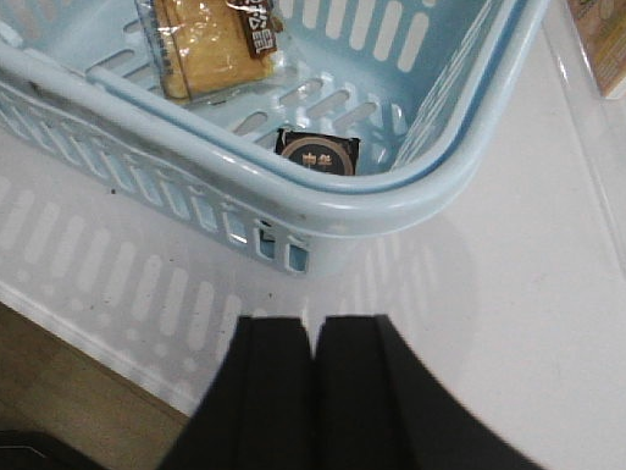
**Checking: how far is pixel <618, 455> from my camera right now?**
36.6 cm

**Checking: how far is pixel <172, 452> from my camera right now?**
7.7 cm

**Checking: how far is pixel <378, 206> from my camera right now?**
20.7 cm

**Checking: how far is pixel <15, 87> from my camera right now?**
22.6 cm

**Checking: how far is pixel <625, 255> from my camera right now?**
41.7 cm

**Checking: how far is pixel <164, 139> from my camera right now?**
21.1 cm

